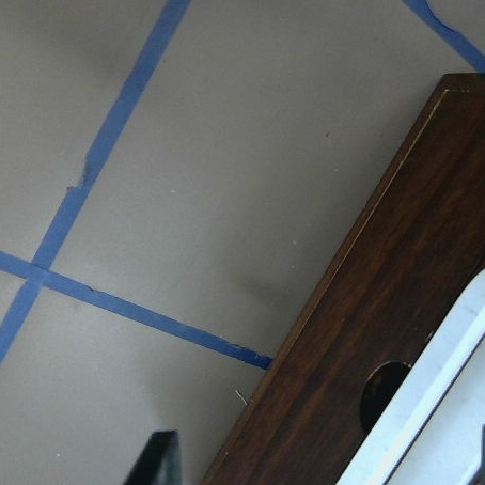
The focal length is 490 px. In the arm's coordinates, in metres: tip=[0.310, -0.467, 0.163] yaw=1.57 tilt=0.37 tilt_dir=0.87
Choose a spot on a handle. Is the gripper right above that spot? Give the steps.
Handle: pixel (458, 396)
Spot straight below the gripper: (232, 267)
Offset right in the picture ≈ 0.063 m
Offset up in the picture ≈ -0.010 m
Picture right, in the arm's axes = (cos(yaw), sin(yaw)) = (cos(1.57), sin(1.57)) = (0.001, 1.000)
Picture up, in the arm's axes = (-sin(yaw), cos(yaw)) = (-1.000, 0.001)
Move = offset right × picture right + offset up × picture up = 0.063 × (0.001, 1.000) + (-0.010) × (-1.000, 0.001) = (0.010, 0.063) m
Goal = tip + move = (0.310, -0.467) + (0.010, 0.063) = (0.320, -0.404) m
Distance to move = √(0.010² + 0.063²) = 0.064 m
Lined up (within 0.02 m)? 0.064 ≥ 0.02, so no
